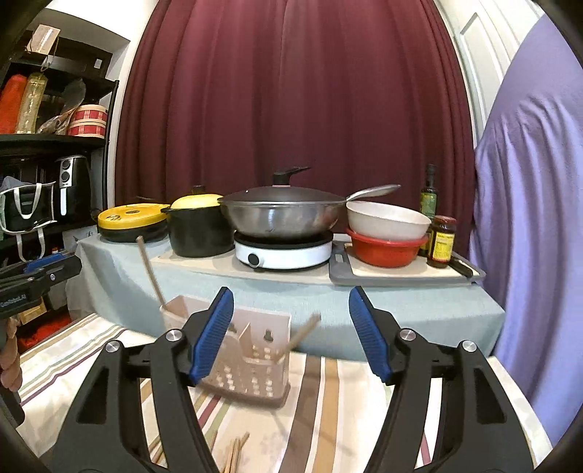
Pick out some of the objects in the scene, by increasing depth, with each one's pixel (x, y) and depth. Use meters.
1. beige plastic utensil holder: [243, 369], 0.252 m
2. stainless steel wok: [278, 211], 0.442 m
3. white plastic bowl: [380, 221], 0.453 m
4. brown sauce jar: [442, 229], 0.465 m
5. white portable stove: [254, 253], 0.484 m
6. red plastic basin: [372, 251], 0.495 m
7. green glass bottle: [429, 194], 0.535 m
8. black cooking pot: [198, 227], 0.582 m

